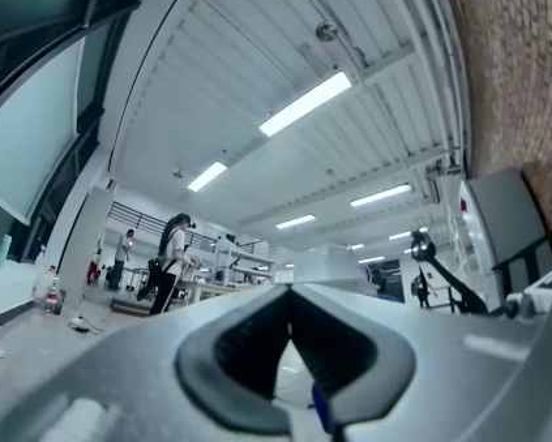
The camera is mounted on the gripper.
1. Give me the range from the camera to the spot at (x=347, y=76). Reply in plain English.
From the lens, the spot at (x=347, y=76) is about 1.45 m away.
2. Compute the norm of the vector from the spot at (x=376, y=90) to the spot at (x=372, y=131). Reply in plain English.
The spot at (x=376, y=90) and the spot at (x=372, y=131) sit about 0.66 m from each other.
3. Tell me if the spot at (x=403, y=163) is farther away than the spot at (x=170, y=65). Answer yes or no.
yes
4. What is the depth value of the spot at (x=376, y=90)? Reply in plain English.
From where the picture was taken, the spot at (x=376, y=90) is about 1.83 m away.
